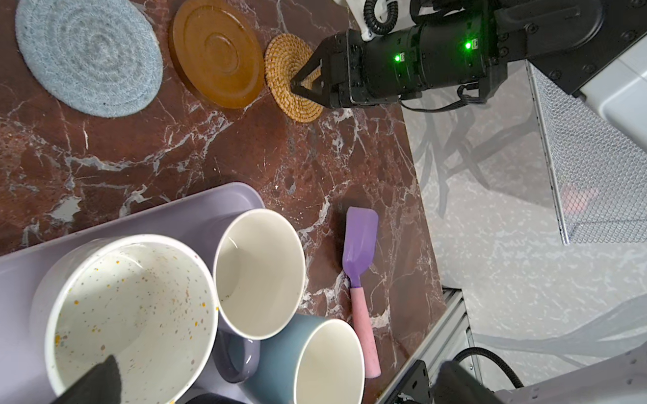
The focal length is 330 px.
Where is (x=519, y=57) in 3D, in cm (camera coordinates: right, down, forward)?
(13.6, -9.6, 25.4)

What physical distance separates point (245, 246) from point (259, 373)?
0.340ft

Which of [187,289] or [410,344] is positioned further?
[410,344]

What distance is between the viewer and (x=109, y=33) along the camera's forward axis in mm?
244

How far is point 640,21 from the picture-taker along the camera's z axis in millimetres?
223

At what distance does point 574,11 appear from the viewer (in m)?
0.23

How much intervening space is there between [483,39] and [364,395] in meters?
0.41

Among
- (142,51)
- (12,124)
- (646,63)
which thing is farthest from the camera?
(142,51)

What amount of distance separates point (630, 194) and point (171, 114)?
0.59 m

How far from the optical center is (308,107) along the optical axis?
0.42 meters

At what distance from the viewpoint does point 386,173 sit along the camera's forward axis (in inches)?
22.41

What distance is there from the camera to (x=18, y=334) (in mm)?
189

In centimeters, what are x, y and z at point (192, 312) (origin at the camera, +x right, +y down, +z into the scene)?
(-8.8, 6.9, 21.2)

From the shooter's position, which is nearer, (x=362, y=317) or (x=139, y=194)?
(x=139, y=194)

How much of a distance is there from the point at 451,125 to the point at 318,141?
342 millimetres

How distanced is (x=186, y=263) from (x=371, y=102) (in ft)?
0.81

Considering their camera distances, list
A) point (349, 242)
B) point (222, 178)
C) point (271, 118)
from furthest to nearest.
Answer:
1. point (349, 242)
2. point (271, 118)
3. point (222, 178)

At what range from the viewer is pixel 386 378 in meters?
0.50

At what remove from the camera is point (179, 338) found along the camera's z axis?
0.21 m

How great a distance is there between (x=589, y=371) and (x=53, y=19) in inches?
21.00

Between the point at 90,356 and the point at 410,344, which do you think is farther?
the point at 410,344

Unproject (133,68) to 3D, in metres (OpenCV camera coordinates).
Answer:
(-0.162, -0.106, 0.257)

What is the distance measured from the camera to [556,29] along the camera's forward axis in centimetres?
23.6
